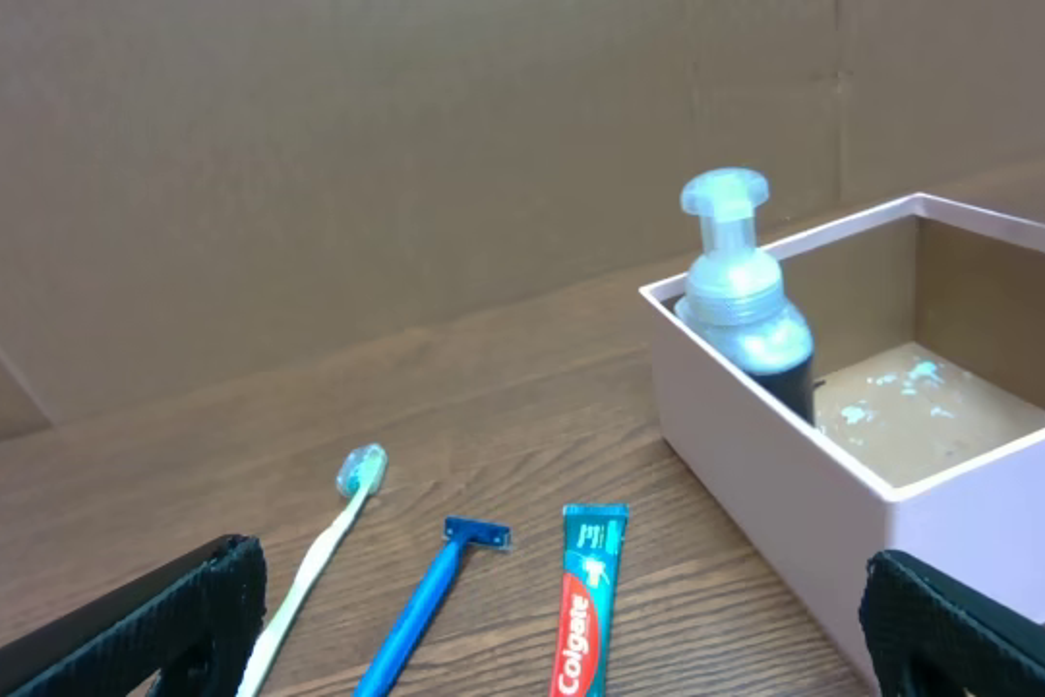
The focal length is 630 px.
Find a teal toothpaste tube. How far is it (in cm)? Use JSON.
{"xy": [595, 523], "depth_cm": 33.1}
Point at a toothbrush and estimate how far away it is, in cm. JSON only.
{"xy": [358, 477], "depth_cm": 40.9}
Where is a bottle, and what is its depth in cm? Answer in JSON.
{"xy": [738, 310], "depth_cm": 26.8}
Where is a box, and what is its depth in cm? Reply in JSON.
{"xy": [982, 461], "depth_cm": 18.7}
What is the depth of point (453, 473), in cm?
40.8
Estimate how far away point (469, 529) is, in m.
0.346
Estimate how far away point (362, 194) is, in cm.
54.7
